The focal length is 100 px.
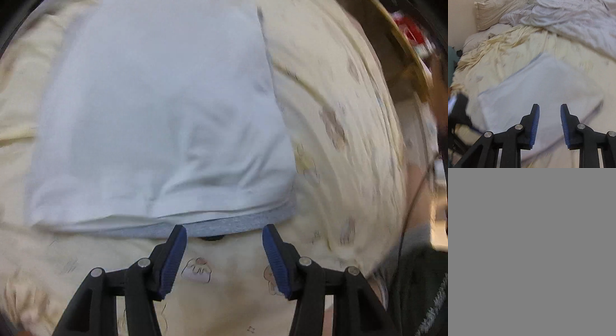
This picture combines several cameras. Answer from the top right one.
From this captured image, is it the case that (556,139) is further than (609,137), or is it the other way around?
(556,139)

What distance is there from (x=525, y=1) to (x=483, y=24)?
0.511 m

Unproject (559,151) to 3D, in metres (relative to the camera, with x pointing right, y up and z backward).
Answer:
(0.062, -0.172, -0.218)

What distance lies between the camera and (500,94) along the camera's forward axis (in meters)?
0.375

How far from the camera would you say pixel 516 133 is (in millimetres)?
75

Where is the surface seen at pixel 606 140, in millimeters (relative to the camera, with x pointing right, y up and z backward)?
(54, -45, -55)

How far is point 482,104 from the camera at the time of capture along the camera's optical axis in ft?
1.221

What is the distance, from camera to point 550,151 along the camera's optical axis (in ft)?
0.735

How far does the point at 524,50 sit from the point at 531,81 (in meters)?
0.248

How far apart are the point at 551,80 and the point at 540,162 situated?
0.796 feet

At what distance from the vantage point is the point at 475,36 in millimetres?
889

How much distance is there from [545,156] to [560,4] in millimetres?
807

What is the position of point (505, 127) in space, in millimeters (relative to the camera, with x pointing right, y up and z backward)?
(-85, -129, -287)

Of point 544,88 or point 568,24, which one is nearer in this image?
point 544,88

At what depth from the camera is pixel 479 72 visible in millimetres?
546

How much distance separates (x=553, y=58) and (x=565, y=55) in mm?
83

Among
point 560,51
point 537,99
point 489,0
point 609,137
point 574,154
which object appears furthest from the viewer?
point 489,0

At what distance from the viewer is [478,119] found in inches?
13.84

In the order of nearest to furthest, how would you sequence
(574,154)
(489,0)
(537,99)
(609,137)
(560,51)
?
(609,137)
(574,154)
(537,99)
(560,51)
(489,0)

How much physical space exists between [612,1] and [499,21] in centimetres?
105.2

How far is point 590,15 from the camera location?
17.41 inches

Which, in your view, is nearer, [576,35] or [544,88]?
[544,88]

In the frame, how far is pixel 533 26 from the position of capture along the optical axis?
2.263ft
